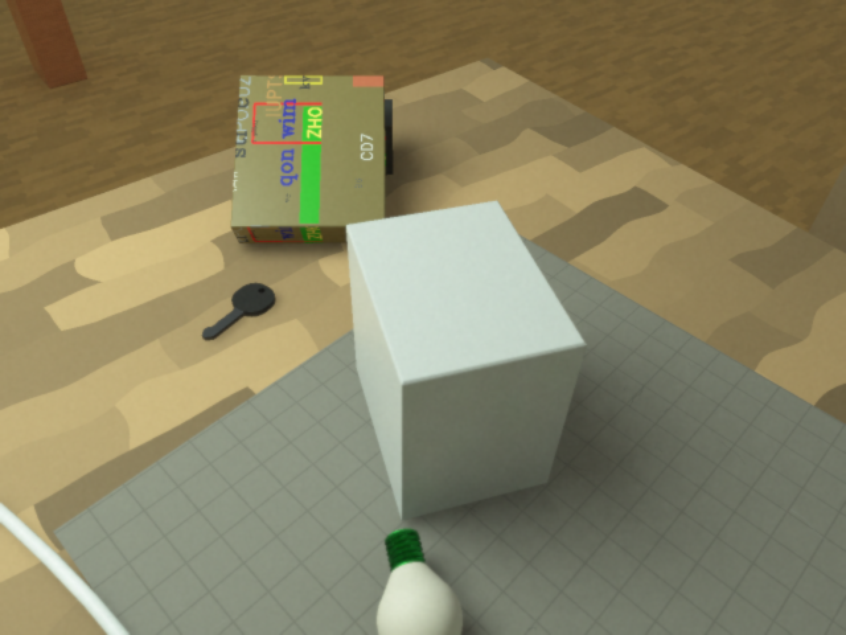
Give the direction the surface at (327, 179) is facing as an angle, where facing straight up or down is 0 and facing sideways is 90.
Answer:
27 deg.
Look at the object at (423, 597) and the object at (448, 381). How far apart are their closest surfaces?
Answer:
1.4 cm.
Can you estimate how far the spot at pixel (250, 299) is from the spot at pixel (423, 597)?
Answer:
19.7 cm.
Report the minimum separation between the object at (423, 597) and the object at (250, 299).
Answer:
15.0 cm.
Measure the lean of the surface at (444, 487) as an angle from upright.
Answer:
0 deg.
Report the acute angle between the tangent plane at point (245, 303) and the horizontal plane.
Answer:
1 deg.
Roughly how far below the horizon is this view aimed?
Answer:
46 deg.
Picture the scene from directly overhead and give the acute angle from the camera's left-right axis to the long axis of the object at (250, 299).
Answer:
55 deg.
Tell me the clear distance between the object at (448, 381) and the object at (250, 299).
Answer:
6.5 cm.
